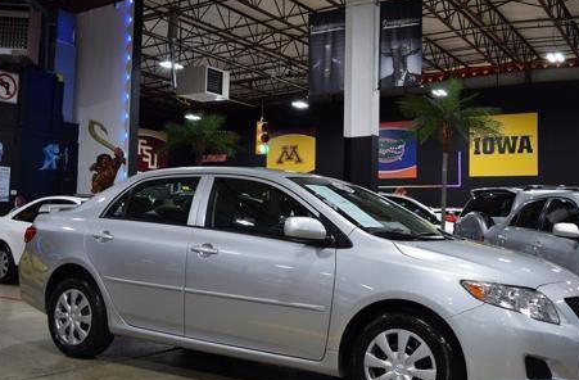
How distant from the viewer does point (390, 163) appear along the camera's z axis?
25619mm

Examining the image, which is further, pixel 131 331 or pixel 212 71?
pixel 212 71

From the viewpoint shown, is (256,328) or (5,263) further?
(5,263)

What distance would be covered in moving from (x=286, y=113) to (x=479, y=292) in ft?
87.1

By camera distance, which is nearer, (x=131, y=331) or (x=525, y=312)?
(x=525, y=312)

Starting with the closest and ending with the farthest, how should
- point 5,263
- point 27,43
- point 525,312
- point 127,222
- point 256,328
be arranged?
point 525,312
point 256,328
point 127,222
point 5,263
point 27,43

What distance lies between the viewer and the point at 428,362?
138 inches

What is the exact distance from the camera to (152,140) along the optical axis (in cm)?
3243

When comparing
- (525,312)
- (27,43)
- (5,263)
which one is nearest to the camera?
(525,312)

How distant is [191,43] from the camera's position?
76.4 feet

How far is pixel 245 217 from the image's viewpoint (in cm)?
432

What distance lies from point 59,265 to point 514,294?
3394mm

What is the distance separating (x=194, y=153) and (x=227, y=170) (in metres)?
24.3

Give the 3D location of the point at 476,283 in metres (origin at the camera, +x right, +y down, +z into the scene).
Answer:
(1.03, 0.51, 3.48)

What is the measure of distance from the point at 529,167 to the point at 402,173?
4892 mm

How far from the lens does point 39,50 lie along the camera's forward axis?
14792mm

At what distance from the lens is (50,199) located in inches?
395

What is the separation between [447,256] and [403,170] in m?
22.0

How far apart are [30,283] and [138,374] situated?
136 centimetres

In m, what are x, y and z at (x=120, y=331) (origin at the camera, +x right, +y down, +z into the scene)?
(-1.24, 1.04, 4.72)

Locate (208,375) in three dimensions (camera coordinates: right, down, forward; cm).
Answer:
(-58, 134, 463)

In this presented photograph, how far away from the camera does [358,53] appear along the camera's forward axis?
10.8m

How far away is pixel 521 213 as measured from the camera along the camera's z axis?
695 cm
